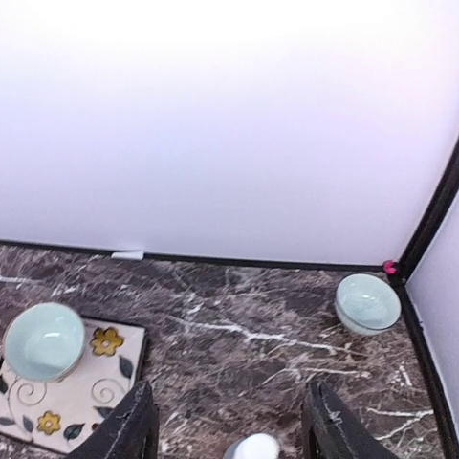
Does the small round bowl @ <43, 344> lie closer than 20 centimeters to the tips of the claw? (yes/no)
No.

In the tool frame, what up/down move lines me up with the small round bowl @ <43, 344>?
Down by 22.1 centimeters.

